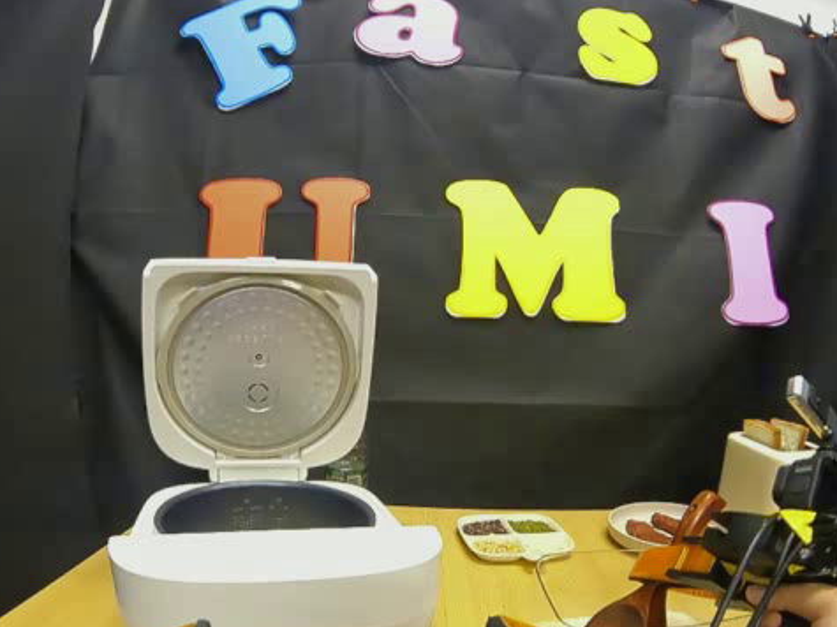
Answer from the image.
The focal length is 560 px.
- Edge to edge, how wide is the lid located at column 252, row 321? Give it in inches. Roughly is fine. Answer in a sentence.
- In reality, the lid located at column 252, row 321 is 9 in wide.
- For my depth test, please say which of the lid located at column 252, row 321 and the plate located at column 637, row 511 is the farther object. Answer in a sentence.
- From the camera's viewpoint, the farther of the lid located at column 252, row 321 and the plate located at column 637, row 511 is the plate.
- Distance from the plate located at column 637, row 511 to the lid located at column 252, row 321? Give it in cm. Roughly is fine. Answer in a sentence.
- The direct distance between the lid located at column 252, row 321 and the plate located at column 637, row 511 works out to 67 cm.
